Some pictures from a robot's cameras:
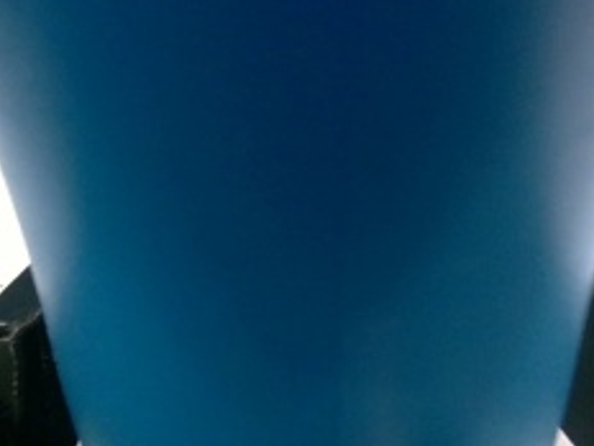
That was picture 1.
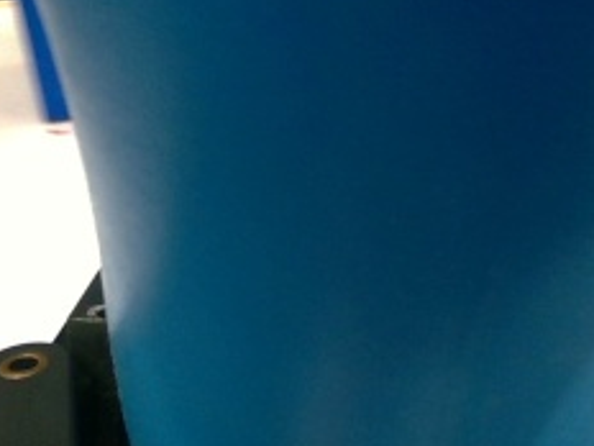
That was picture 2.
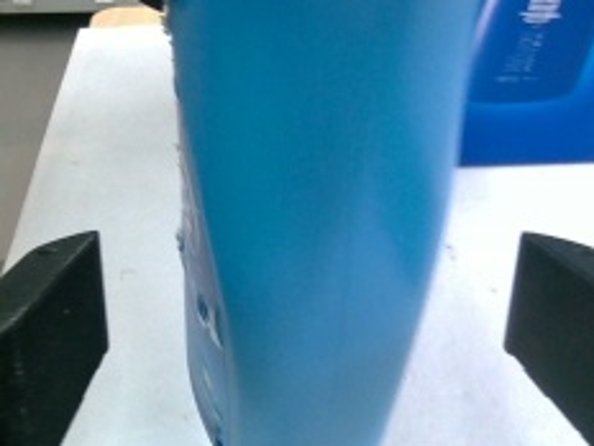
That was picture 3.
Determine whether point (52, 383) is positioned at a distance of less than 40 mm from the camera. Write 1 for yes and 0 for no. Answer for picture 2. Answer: 0
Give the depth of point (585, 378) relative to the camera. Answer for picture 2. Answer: From where the picture was taken, point (585, 378) is about 56 mm away.
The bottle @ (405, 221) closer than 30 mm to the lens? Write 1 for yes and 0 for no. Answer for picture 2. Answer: 0
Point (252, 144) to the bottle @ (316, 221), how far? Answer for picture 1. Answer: The estimated distance from the bottle @ (316, 221) to point (252, 144) is 9 mm.
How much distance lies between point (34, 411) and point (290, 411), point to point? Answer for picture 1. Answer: Point (290, 411) lies at a distance from point (34, 411) of about 34 mm.
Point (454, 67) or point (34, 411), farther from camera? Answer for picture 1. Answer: Of point (454, 67) and point (34, 411), the one sitting further away is point (34, 411).
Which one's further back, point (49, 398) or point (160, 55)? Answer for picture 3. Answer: Checking point (49, 398) against point (160, 55), the farther from the camera turns out to be point (160, 55).
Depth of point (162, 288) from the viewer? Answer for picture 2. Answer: The distance from the camera to point (162, 288) comes out to 53 mm.
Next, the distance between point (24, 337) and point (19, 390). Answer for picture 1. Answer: Point (24, 337) and point (19, 390) are 7 mm apart.
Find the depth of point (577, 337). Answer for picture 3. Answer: Along the camera's viewing axis, point (577, 337) is 86 mm out.
